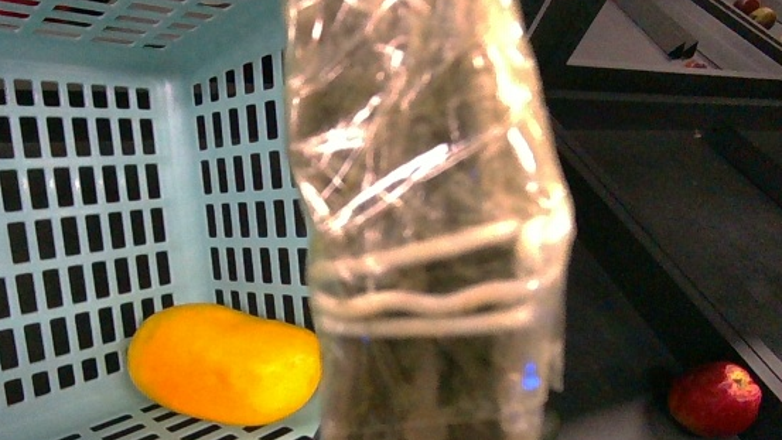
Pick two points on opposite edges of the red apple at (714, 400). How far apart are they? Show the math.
True size ≈ 9.0 cm
Opposite edges: (714, 361), (714, 437)
Size in pixels = 437 - 361 = 76 px
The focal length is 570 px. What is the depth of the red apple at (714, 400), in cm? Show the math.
Depth = focal length * true size / size in pixels = 570 * 9.0 / 76 = 67.5 cm
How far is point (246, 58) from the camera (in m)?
0.29
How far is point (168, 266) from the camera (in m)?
0.34
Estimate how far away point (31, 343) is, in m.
0.30
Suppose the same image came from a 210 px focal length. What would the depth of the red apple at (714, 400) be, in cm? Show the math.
Depth = focal length * true size / size in pixels = 210 * 9.0 / 76 = 24.9 cm
